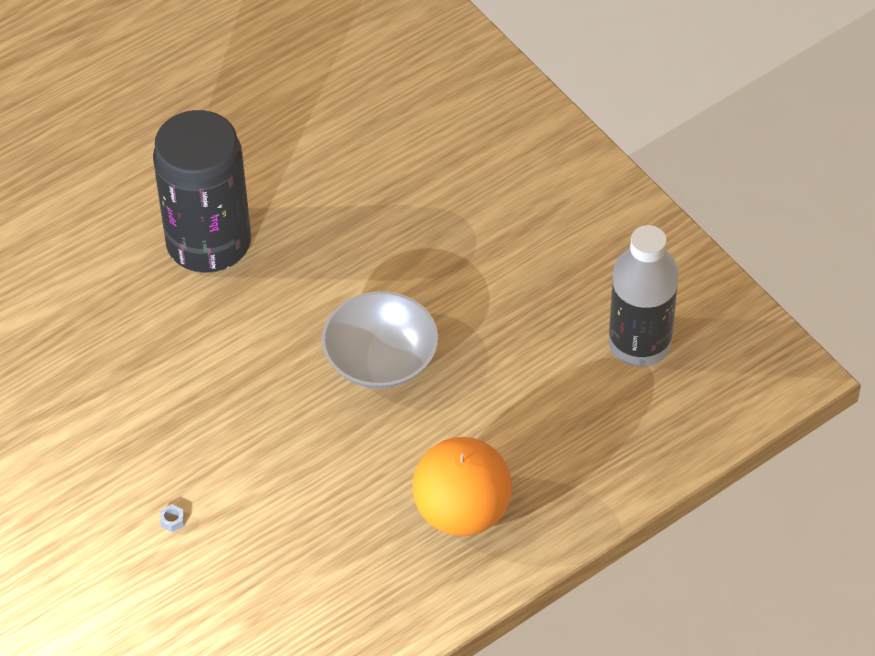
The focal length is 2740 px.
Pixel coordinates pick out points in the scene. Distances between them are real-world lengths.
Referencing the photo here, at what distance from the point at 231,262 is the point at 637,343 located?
37.9cm

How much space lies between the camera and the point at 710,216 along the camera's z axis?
3337mm

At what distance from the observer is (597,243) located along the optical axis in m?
2.51

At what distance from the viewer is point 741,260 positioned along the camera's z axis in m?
3.30

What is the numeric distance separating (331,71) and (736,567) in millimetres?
789

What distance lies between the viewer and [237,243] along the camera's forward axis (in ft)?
8.11

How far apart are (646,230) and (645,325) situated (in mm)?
94

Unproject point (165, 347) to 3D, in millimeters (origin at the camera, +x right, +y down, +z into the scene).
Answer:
(-243, 17, 2444)

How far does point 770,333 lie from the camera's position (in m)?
2.45

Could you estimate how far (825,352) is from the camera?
95.80 inches

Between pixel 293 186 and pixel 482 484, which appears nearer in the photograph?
pixel 482 484

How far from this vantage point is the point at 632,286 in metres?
2.34

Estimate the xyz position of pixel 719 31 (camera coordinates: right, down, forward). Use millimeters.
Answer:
(362, -381, 3514)

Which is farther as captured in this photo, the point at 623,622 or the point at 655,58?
the point at 655,58

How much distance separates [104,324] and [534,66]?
496 millimetres

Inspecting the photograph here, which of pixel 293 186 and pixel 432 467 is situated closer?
pixel 432 467

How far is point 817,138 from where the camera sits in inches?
134.17
